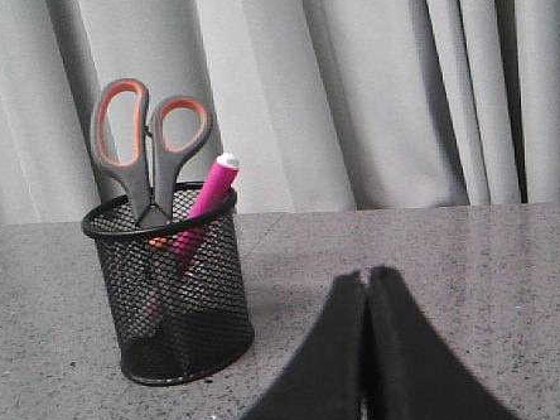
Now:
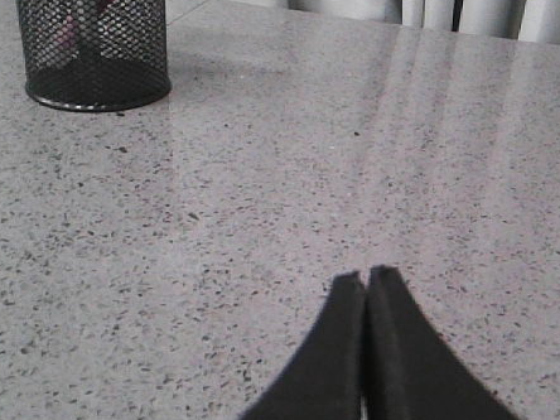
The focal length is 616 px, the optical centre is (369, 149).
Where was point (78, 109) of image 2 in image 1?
[169, 382]
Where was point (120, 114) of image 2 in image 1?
[208, 380]
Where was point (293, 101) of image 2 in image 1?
hidden
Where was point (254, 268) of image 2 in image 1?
out of view
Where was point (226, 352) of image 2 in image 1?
out of view
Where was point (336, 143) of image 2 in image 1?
hidden
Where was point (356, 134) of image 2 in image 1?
hidden
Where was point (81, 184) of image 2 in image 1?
out of view
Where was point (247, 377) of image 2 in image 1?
out of view
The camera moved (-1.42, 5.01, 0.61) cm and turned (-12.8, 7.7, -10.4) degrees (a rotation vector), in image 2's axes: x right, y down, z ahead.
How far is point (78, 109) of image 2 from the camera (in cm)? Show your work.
Match in image 1: (169, 382)
Lens distortion: small
Without the rotation = (169, 382) rotated by (12.8, -7.7, 10.4) degrees = (59, 197)
Disparity in y = 197 - 109 = 88 px
Pixels from centre = 197 - 149 = 48 px
Depth = (focal length · move down - pixels from centre · move ahead) / disparity = (616 · 5.01 - 48 · 0.61) / 88 = (3086.16 - 29.28) / 88 = 3056.88 / 88 = 34.7 cm
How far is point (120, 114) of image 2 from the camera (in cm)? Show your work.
Match in image 1: (208, 380)
Lens distortion: small
Without the rotation = (208, 380) rotated by (12.8, -7.7, 10.4) degrees = (100, 201)
Disparity in y = 201 - 114 = 87 px
Pixels from centre = 201 - 149 = 52 px
Depth = (focal length · move down - pixels from centre · move ahead) / disparity = (616 · 5.01 - 52 · 0.61) / 87 = (3086.16 - 31.72) / 87 = 3054.44 / 87 = 35.1 cm
